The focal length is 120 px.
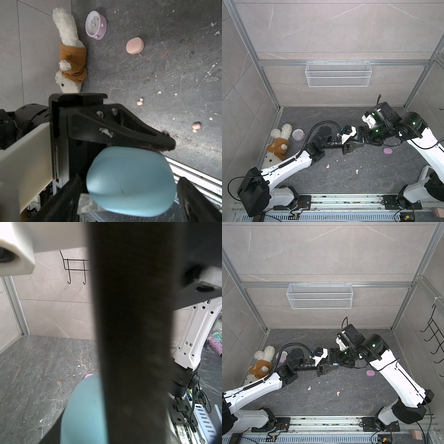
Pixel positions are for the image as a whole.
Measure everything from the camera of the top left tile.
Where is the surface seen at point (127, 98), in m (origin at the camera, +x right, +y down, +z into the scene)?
(0.065, -0.044, 0.473)

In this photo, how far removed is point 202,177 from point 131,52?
0.429 meters

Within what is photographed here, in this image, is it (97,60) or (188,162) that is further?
(97,60)

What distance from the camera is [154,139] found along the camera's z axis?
0.087 m

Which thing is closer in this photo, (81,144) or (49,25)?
(81,144)

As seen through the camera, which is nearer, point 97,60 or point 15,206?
point 15,206

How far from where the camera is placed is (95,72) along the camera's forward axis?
565mm

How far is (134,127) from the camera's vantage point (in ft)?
0.377

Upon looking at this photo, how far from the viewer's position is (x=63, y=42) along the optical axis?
1.664ft

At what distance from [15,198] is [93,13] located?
0.565m

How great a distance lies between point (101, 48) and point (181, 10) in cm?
31.3

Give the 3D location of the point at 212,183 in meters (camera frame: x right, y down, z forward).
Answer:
(0.293, 0.197, 0.317)

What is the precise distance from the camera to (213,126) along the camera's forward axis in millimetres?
299

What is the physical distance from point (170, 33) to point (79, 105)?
0.369 metres

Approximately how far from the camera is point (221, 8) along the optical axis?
0.261m

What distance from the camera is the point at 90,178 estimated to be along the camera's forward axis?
0.299 ft

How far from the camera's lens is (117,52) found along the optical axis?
47.5 centimetres
